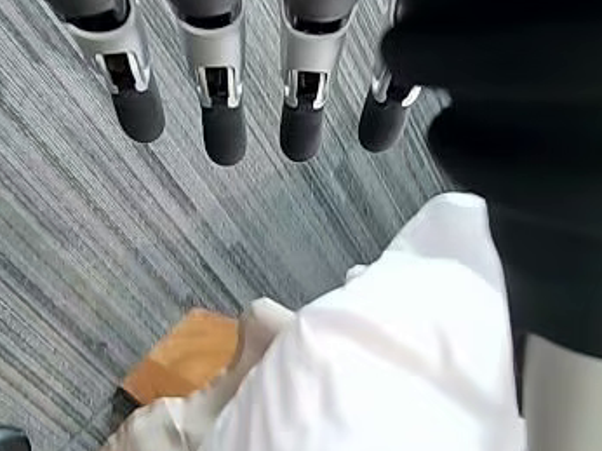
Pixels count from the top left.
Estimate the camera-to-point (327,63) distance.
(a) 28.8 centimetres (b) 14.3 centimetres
b
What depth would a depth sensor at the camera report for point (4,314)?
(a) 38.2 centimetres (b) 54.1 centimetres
b
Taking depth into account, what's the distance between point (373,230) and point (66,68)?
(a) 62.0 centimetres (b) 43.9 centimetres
b
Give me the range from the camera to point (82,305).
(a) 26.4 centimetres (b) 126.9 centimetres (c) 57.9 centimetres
c
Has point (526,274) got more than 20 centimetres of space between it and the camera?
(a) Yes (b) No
b
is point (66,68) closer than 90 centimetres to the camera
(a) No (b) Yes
b
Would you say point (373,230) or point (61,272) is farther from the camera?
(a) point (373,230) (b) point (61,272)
a
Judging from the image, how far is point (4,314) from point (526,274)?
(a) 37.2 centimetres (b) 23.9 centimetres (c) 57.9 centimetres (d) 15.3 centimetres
c
